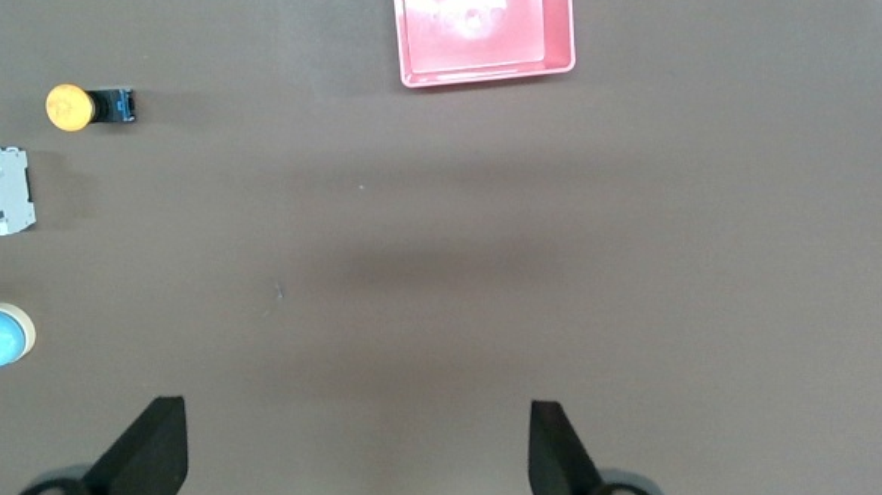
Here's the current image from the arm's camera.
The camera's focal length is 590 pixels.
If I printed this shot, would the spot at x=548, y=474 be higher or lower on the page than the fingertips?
lower
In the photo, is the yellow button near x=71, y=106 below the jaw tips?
no
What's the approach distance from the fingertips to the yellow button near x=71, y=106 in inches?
13.3 in
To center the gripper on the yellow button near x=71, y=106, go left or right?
left
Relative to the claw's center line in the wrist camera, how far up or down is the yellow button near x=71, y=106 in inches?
up by 4.0 in
